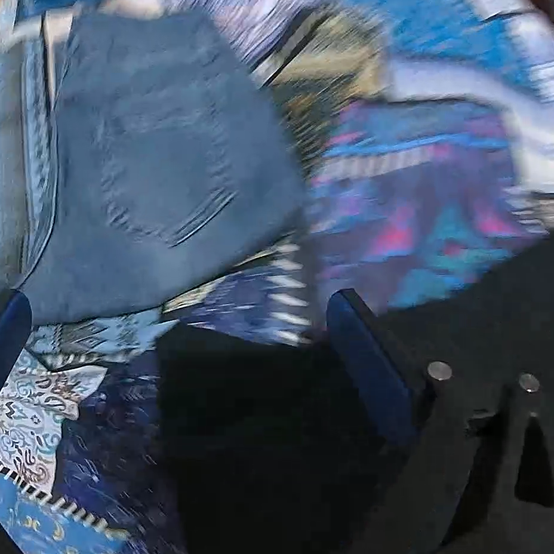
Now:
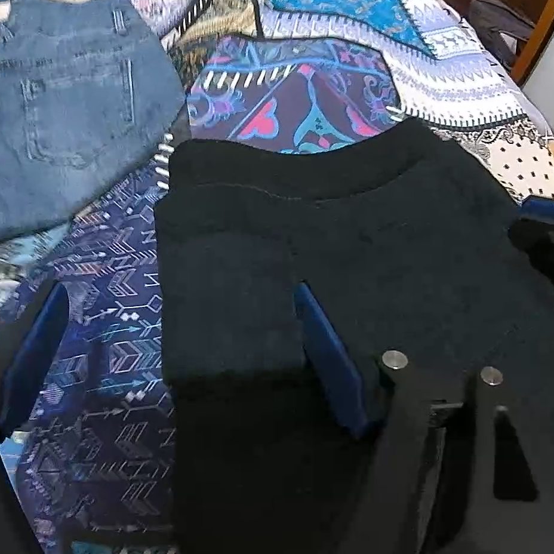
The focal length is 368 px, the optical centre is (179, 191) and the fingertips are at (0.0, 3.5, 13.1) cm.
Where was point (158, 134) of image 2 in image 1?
[271, 226]
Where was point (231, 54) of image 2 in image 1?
[358, 129]
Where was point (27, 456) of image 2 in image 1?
[124, 552]
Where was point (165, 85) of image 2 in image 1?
[266, 141]
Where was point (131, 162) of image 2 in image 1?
[235, 252]
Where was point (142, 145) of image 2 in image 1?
[248, 230]
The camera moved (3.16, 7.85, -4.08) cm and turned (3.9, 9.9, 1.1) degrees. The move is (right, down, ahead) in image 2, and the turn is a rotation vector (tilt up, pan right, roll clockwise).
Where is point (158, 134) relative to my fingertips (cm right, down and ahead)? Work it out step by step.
In image 1: (271, 226)
Lens distortion: small
Without the rotation = (271, 226) rotated by (-3.9, -9.9, -1.1) degrees = (207, 249)
Shift in y = 249 - 134 = 115 px
Pixels from centre = 249 - 191 = 58 px
Depth = (focal length * move down - pixels from centre * move ahead) / shift = (368 * 7.85 - 58 * (-4.08)) / 115 = (2888.8 - (-236.64)) / 115 = 3125.44 / 115 = 27.2 cm
Right of the camera = (x - centre x) * depth / focal length = (158 - 179) * 27.2 / 368 = -1.6 cm
Down from the camera = (y - centre y) * depth / focal length = (134 - 191) * 27.2 / 368 = -4.2 cm
Offset = (right, down, depth) - fingertips = (-1.6, -4.2, 27.2) - (0.0, 3.5, 13.1) = (-1.6, -7.7, 14.1) cm
Between the fingers? no
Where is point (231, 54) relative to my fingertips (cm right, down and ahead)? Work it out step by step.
In image 1: (358, 129)
Lens distortion: large, but it has little effect on this depth
Without the rotation = (358, 129) rotated by (-3.9, -9.9, -1.1) degrees = (283, 155)
Shift in y = 155 - 54 = 101 px
Pixels from centre = 155 - 191 = -36 px
Depth = (focal length * move down - pixels from centre * move ahead) / shift = (368 * 7.85 - (-36) * (-4.08)) / 101 = (2888.8 - 146.88) / 101 = 2741.92 / 101 = 27.1 cm
Right of the camera ≈ 4.1 cm
Down from the camera ≈ -10.6 cm
Offset = (right, down, depth) - fingertips = (4.1, -10.6, 27.1) - (0.0, 3.5, 13.1) = (4.1, -14.1, 14.0) cm
Between the fingers? no
